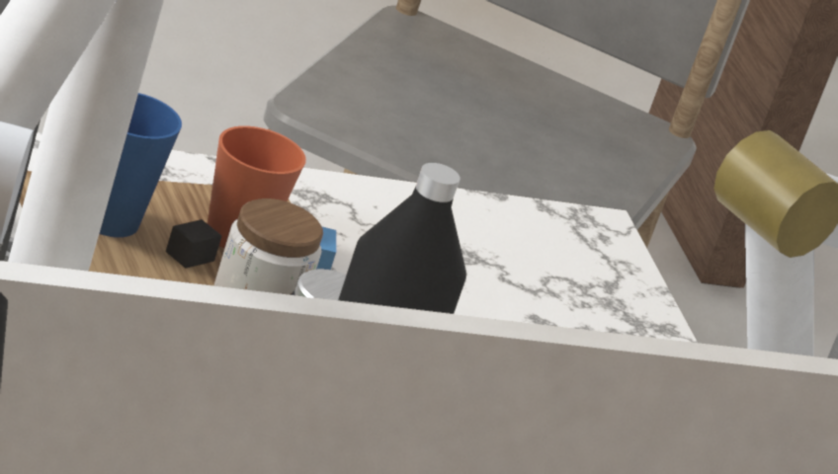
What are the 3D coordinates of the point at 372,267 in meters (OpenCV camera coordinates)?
(-0.035, 0.023, 2.213)

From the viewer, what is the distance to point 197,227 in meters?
2.603

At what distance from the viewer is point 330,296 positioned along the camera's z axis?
2.424m

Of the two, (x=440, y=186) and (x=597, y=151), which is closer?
(x=440, y=186)

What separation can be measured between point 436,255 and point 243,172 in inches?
16.80

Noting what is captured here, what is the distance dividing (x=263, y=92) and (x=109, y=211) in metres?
1.857

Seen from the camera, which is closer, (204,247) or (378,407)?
(378,407)

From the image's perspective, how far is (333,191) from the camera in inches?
110.25

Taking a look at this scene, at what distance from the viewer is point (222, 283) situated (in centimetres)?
252.3

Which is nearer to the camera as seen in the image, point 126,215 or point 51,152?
point 51,152

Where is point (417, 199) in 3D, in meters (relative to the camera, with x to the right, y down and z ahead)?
(-0.001, -0.028, 2.206)

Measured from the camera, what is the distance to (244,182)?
102.36 inches

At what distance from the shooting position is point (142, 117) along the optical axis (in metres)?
2.617

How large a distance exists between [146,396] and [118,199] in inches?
31.08

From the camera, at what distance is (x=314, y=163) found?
429.0cm

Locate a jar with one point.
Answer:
(270, 247)

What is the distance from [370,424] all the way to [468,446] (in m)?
0.071

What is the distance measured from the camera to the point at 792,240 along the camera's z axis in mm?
2230
